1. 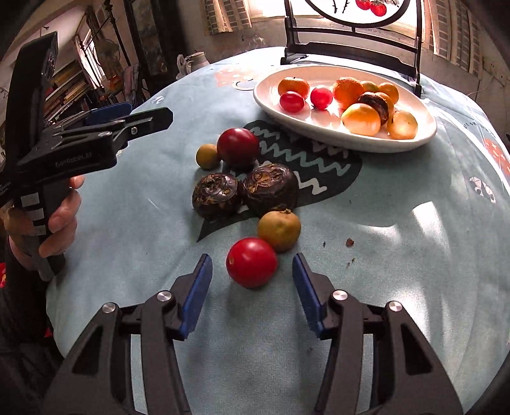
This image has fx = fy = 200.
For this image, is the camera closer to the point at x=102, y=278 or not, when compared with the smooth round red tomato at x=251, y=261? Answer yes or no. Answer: No.
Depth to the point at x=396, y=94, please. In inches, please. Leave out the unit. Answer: 7.6
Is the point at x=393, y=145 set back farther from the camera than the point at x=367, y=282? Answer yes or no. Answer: Yes.
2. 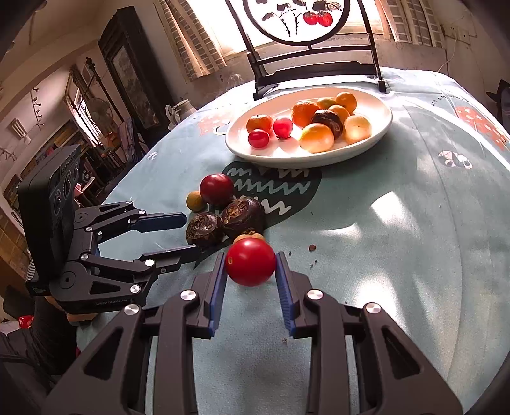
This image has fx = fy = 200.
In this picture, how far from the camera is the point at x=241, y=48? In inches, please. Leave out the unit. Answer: 36.4
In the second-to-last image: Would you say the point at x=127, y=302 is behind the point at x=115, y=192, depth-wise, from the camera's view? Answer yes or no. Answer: No.
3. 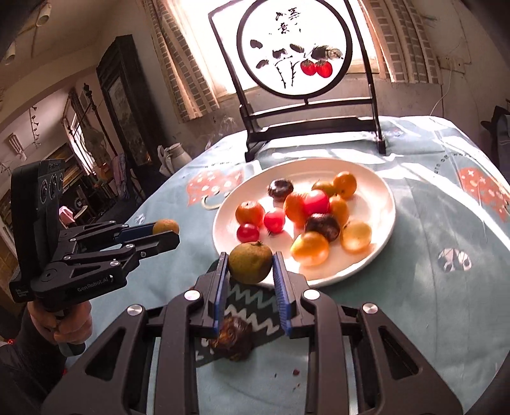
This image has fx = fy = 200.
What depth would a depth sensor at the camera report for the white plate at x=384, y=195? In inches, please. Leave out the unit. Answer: 8.7
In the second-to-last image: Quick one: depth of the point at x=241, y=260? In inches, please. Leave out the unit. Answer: 4.1
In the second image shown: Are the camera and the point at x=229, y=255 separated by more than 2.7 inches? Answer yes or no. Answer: Yes.
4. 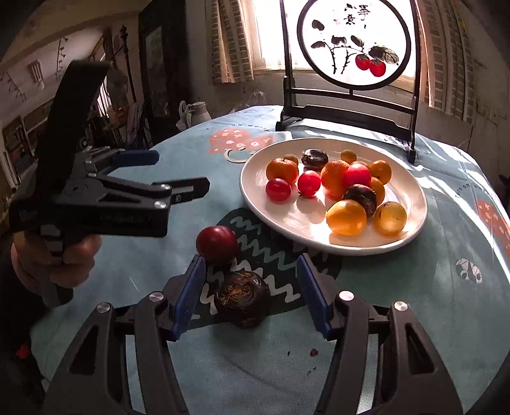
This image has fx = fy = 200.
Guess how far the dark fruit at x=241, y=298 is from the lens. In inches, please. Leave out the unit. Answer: 5.3
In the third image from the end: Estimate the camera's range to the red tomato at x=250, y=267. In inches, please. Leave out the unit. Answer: 4.1
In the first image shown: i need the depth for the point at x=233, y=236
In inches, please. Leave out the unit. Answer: 5.7
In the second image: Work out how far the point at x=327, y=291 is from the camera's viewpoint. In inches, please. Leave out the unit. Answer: 4.9
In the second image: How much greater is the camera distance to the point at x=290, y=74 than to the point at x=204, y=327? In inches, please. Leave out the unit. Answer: 15.6
